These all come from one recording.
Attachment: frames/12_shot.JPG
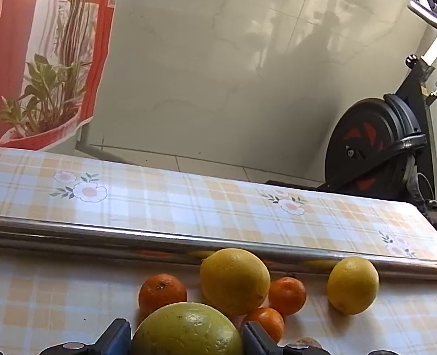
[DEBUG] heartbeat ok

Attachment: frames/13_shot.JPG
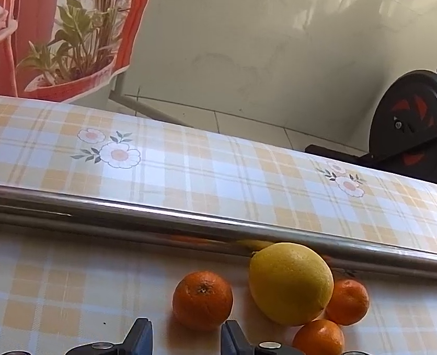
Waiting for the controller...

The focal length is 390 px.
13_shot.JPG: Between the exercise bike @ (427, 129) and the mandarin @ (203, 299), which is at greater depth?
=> exercise bike
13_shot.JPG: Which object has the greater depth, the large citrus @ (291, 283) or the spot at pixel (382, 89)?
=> spot at pixel (382, 89)
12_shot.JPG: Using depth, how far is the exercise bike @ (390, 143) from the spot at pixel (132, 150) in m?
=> 0.95
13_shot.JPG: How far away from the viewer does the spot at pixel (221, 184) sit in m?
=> 0.37
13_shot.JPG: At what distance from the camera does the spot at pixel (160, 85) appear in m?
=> 1.36
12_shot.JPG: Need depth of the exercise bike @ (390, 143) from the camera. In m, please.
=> 1.22
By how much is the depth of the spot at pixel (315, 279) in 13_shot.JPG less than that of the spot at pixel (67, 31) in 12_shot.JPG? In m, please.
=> 0.67
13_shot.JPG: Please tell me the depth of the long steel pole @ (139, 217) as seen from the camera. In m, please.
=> 0.27
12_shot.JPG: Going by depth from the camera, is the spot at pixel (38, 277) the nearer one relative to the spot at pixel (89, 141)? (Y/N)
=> Y
